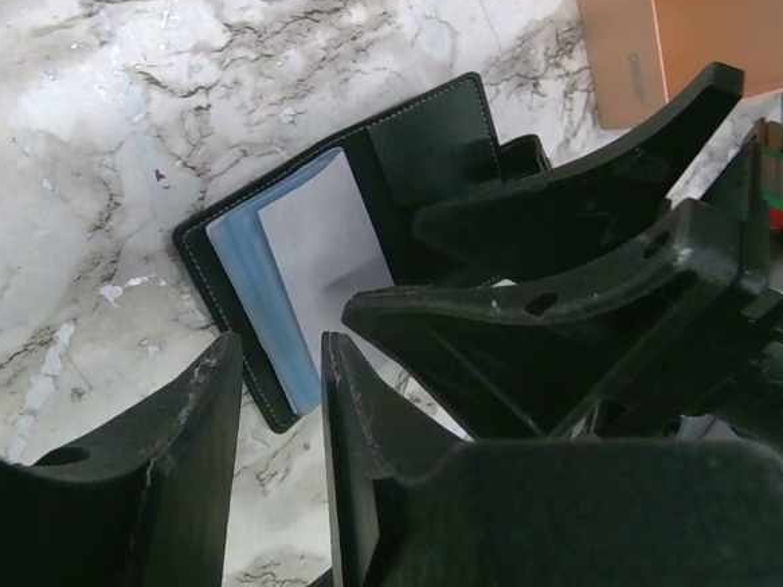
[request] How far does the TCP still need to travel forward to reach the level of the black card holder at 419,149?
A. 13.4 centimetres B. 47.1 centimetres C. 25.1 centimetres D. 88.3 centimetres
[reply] A
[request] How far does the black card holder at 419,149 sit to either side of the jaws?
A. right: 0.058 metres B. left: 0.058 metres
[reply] A
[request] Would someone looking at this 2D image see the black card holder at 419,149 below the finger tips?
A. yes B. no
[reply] B
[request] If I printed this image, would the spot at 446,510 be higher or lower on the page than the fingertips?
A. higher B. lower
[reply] B
